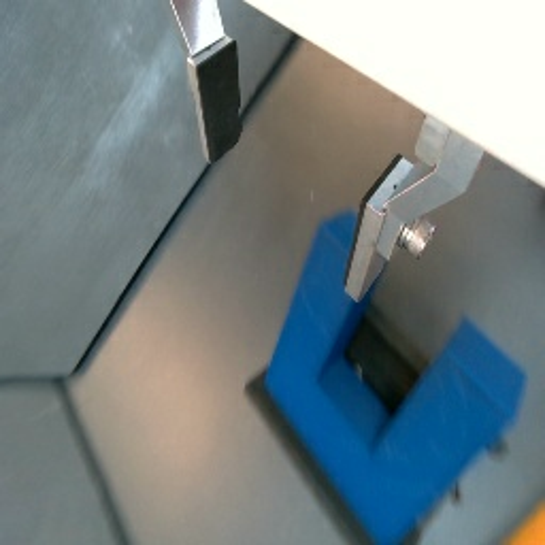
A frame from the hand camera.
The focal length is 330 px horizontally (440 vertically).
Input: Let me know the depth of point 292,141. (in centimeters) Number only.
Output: 29.2
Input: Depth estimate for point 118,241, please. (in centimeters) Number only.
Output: 30.5
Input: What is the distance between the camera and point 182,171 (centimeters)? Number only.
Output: 30.7
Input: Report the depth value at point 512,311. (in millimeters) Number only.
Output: 210
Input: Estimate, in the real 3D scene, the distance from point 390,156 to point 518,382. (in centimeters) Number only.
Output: 16.0
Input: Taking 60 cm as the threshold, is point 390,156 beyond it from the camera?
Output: No
